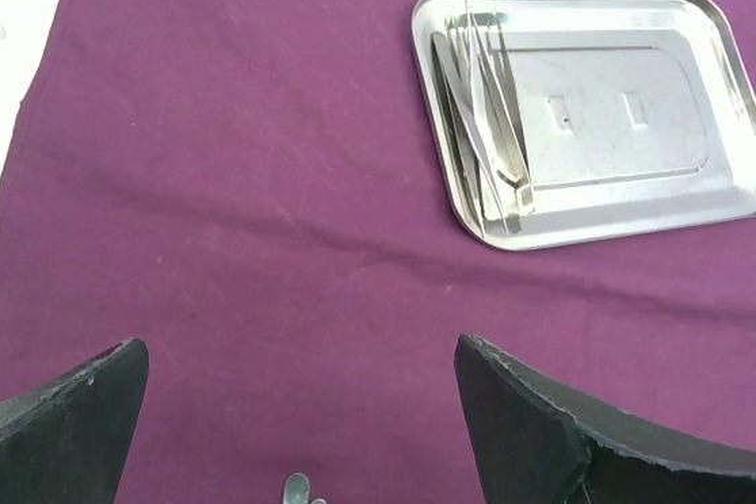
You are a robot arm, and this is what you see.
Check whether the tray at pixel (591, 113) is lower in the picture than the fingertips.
no
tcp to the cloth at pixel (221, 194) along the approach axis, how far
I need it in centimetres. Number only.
11.6
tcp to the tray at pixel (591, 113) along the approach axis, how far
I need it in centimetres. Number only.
20.5
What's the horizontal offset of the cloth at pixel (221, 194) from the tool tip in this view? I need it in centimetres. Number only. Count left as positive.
+4.5
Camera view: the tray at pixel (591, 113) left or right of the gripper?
right
